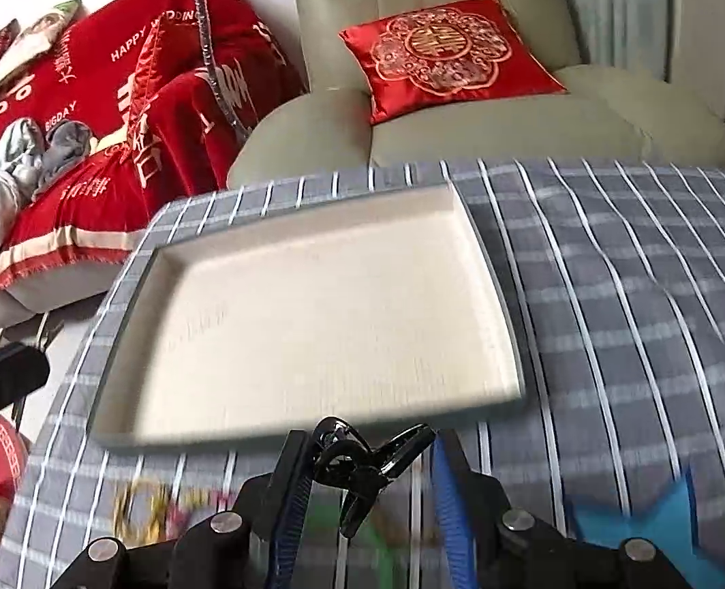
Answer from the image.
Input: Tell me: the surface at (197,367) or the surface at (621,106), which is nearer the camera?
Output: surface at (197,367)
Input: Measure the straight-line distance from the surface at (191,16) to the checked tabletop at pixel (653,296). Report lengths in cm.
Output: 150.3
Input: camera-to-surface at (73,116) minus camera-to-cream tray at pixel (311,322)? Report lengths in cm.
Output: 92.1
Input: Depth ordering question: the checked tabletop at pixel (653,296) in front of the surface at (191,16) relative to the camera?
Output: Yes
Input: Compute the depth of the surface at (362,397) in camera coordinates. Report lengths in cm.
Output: 25.3
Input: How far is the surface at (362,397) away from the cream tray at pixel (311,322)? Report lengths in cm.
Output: 7.8
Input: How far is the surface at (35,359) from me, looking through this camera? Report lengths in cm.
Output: 13.0
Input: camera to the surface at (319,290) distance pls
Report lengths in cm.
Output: 32.8
